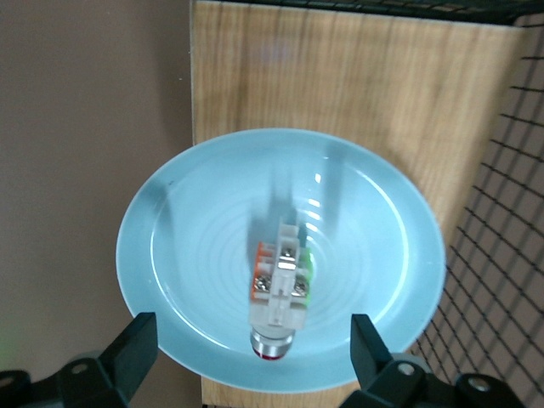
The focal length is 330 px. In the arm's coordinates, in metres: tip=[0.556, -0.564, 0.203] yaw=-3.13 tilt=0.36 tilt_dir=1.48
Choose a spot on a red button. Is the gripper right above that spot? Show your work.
Red button: pixel (278, 291)
Going straight down, the gripper lands at: (257, 299)
Error right in the image: about 0.011 m
Error up in the image: about 0.006 m
Image right, in the arm's axes = (cos(yaw), sin(yaw)) = (cos(-3.13), sin(-3.13)) = (-1.000, -0.012)
Image up, in the arm's axes = (-sin(yaw), cos(yaw)) = (0.012, -1.000)
Move = error right * image right + error up * image up = 0.011 * (-1.000, -0.012) + 0.006 * (0.012, -1.000) = (-0.011, -0.006) m
Target = tip + move = (0.556, -0.564) + (-0.011, -0.006) = (0.545, -0.570) m
Distance to move = sqrt((-0.011)^2 + (-0.006)^2) = 0.013 m
Lined up (within 0.02 m)? 0.013 < 0.02, so yes
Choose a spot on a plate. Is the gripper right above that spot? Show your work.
Plate: pixel (186, 229)
Going straight down, the gripper lands at: (257, 299)
Error right in the image: about -0.043 m
Error up in the image: about 0.032 m
Image right, in the arm's axes = (cos(yaw), sin(yaw)) = (cos(-3.13), sin(-3.13)) = (-1.000, -0.012)
Image up, in the arm's axes = (-sin(yaw), cos(yaw)) = (0.012, -1.000)
Move = error right * image right + error up * image up = -0.043 * (-1.000, -0.012) + 0.032 * (0.012, -1.000) = (0.043, -0.031) m
Target = tip + move = (0.556, -0.564) + (0.043, -0.031) = (0.599, -0.595) m
Distance to move = sqrt(0.043^2 + (-0.031)^2) = 0.053 m
Lined up (within 0.02 m)? 0.053 >= 0.02, so no
